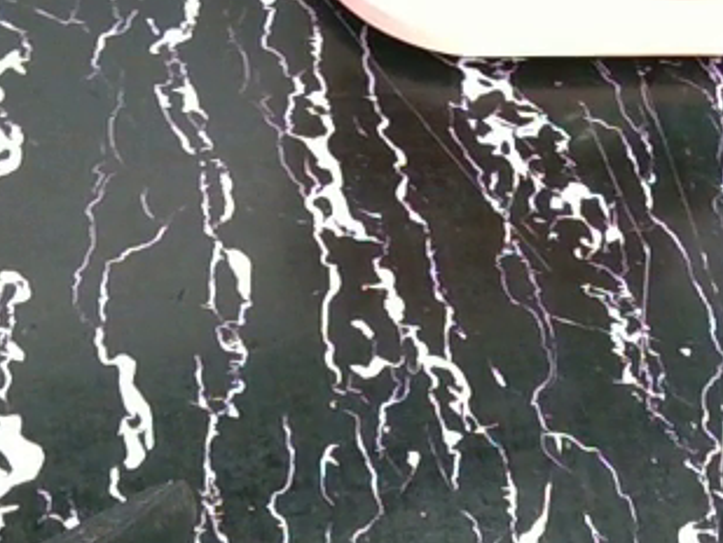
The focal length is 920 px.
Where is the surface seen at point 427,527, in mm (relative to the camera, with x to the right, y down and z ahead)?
(29, 114, 398)

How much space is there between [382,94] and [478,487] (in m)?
0.22

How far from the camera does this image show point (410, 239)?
18.31 inches

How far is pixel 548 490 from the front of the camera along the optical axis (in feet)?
1.35

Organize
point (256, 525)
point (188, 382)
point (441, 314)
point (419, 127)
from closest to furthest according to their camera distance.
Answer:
point (256, 525) < point (188, 382) < point (441, 314) < point (419, 127)

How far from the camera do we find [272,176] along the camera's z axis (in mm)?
473

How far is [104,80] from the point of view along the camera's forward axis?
1.601 feet

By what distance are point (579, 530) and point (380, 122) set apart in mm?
234

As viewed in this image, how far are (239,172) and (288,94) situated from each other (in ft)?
0.18

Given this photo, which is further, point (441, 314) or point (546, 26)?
point (546, 26)

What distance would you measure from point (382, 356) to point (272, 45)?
0.609ft

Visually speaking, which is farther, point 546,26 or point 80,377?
point 546,26

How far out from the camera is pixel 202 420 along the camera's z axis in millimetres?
411

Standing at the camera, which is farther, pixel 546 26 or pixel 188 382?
pixel 546 26

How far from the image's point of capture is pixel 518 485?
0.41 metres

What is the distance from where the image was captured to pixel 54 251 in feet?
1.45

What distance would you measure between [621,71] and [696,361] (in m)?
0.18

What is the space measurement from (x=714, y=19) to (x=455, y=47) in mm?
156

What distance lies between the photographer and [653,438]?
429mm

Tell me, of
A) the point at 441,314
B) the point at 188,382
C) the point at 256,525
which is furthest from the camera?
the point at 441,314

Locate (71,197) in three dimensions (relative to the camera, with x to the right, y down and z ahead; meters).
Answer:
(-0.135, -0.033, 0.455)

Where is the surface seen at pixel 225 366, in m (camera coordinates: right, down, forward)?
(-0.061, 0.044, 0.424)

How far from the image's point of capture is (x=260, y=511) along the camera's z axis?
394mm
